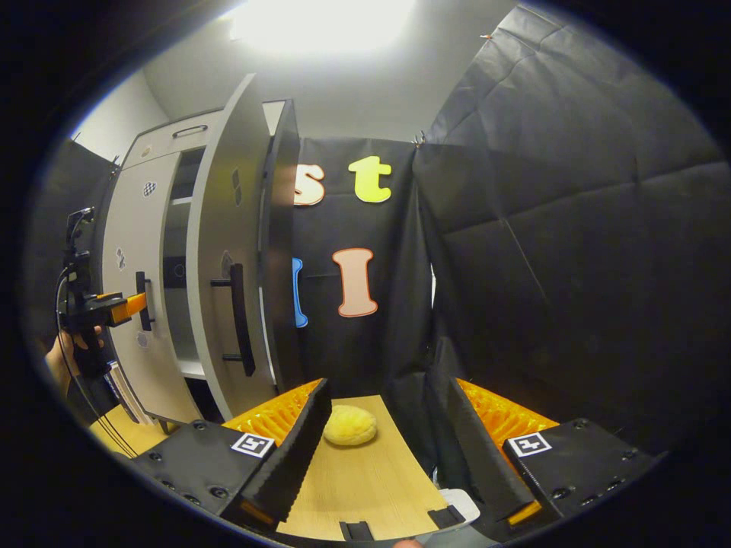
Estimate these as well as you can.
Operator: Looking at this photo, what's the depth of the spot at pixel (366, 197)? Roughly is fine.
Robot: 0.25m.
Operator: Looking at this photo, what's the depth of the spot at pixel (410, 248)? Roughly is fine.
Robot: 0.25m.
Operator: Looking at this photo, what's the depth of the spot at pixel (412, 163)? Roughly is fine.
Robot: 0.26m.
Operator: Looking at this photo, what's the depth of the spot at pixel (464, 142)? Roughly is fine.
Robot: 0.13m.
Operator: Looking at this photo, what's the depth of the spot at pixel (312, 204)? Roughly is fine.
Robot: 0.25m.
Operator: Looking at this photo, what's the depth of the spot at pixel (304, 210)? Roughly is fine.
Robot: 0.24m.
